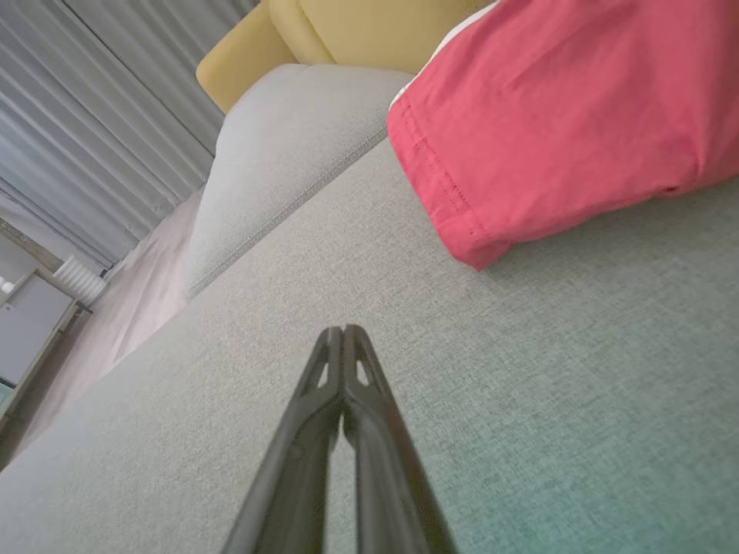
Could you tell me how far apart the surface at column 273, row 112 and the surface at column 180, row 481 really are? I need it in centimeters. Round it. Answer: approximately 102 cm
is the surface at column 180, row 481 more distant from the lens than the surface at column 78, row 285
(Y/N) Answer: N
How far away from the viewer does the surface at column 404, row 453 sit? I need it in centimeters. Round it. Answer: approximately 6 cm
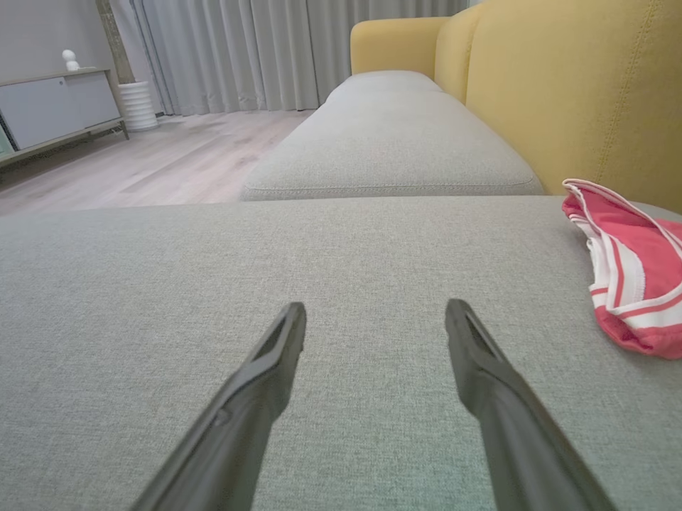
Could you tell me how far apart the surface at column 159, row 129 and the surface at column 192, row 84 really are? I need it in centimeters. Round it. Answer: approximately 78 cm
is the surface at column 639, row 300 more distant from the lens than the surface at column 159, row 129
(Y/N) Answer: N
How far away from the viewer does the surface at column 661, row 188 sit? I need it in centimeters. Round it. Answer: approximately 49 cm
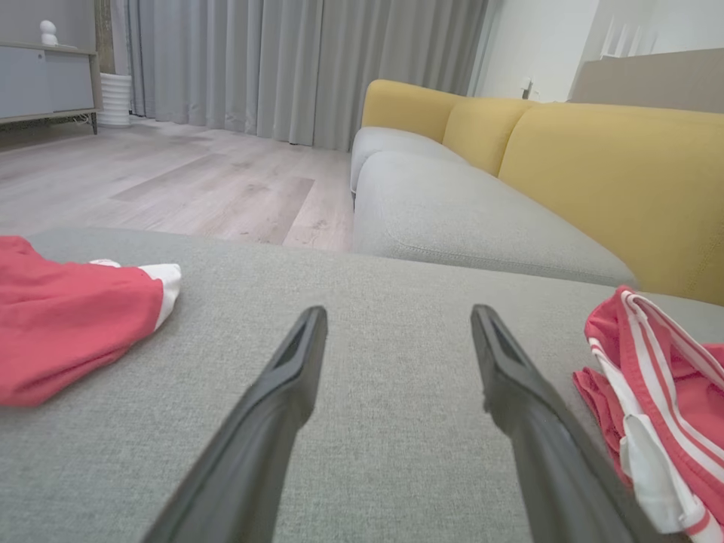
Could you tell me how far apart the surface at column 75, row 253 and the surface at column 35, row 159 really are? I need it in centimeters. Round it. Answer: approximately 207 cm
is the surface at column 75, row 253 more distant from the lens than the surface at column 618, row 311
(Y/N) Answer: Y
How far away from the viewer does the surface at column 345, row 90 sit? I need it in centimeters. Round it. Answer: approximately 348 cm
